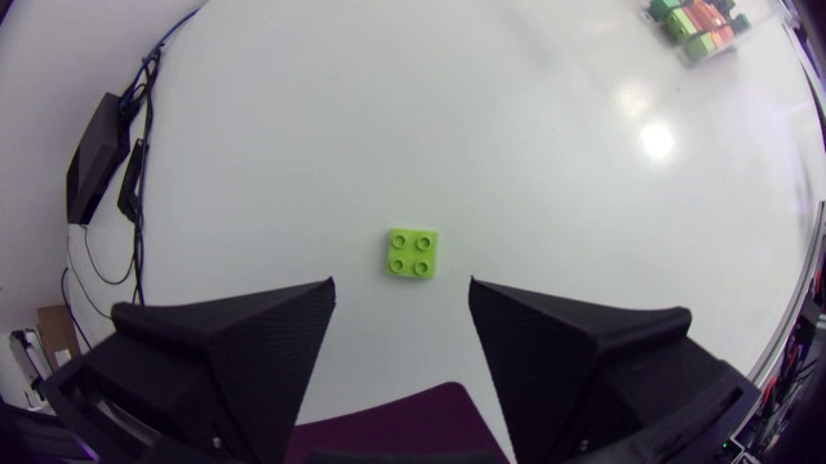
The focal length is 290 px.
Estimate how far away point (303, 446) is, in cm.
21.2
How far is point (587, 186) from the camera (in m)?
0.19
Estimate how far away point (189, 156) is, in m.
0.26
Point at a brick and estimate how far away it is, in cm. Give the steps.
Pixel: (412, 253)
Endpoints: (387, 251), (436, 255)
Size in the image = √((436 − 387)² + (255 − 251)²) = 49 px
True size ≈ 3.4 cm
Distance from the camera = focal length × true size ÷ size in the image = 290 × 3.4 ÷ 49 = 20.1 cm
